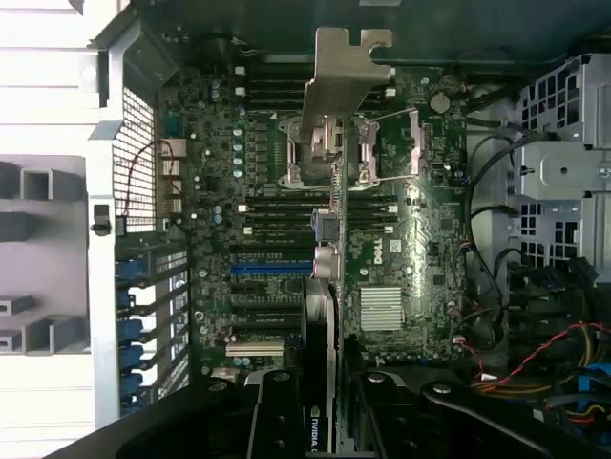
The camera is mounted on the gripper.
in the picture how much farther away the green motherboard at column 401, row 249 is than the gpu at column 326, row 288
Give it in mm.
241
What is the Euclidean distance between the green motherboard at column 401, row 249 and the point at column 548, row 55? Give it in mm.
240
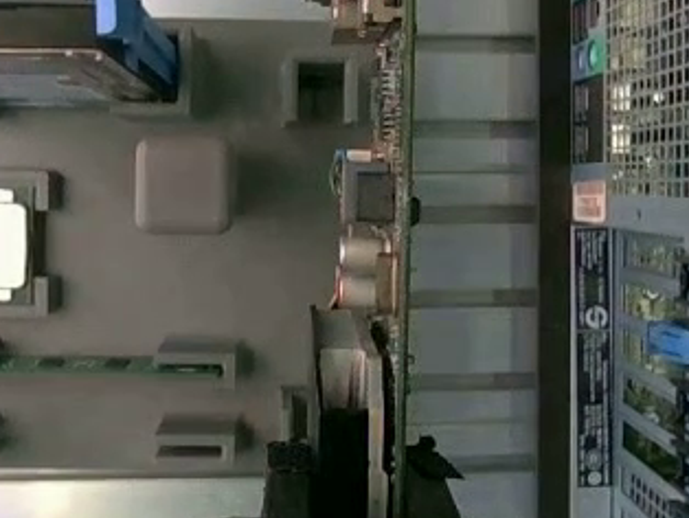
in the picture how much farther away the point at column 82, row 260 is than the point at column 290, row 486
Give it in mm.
264
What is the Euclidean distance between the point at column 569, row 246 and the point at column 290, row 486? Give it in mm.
291
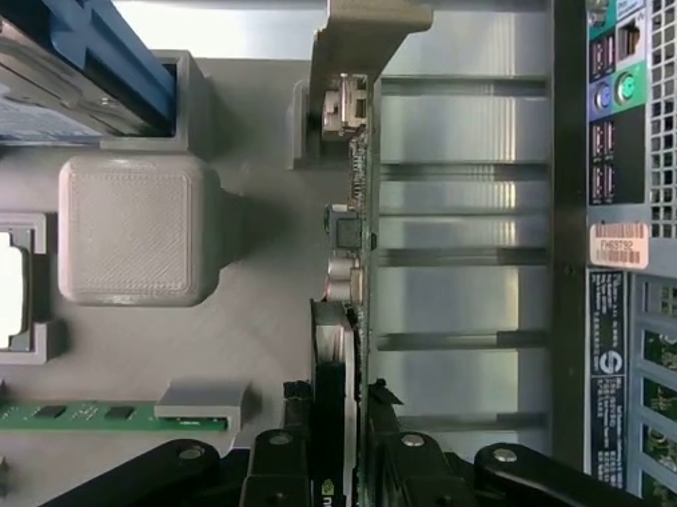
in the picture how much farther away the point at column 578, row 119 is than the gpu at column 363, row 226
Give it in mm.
90
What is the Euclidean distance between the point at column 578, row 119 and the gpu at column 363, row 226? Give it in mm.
143
